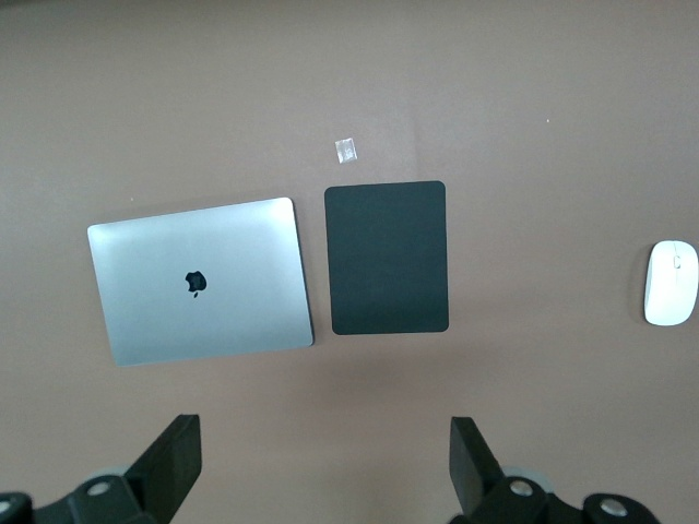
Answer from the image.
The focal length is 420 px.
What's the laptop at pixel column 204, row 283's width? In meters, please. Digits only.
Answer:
0.210
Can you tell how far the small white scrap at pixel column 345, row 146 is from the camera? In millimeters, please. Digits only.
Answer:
574
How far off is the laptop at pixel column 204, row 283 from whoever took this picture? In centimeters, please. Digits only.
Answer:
60.3
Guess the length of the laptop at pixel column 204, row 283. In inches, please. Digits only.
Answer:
12.1
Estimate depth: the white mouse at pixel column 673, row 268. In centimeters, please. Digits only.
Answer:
54.2
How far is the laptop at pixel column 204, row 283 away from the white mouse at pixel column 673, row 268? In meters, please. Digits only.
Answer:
0.629
